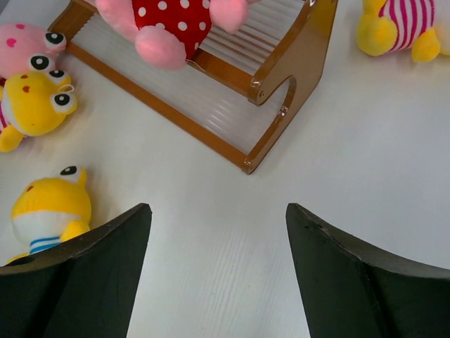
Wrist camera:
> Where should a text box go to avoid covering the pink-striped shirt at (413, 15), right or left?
Left.
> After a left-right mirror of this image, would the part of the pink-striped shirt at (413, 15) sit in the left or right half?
Left.
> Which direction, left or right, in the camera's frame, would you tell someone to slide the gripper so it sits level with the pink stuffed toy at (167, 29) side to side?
Left.
